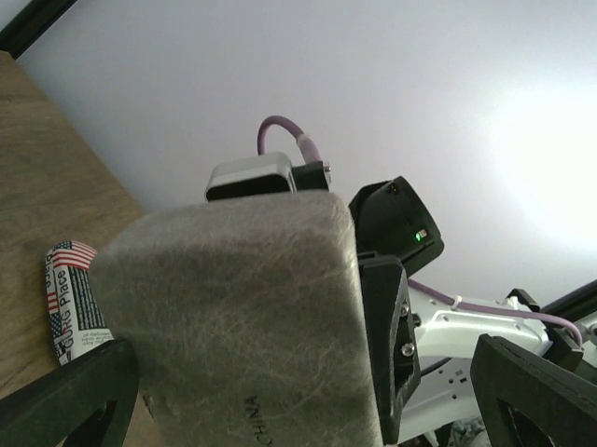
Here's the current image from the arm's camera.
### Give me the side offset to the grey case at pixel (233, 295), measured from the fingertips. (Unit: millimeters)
left by 16 mm

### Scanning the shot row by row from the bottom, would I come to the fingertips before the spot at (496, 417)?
no

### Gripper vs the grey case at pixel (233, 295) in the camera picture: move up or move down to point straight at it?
up

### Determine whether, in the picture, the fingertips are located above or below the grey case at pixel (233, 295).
below

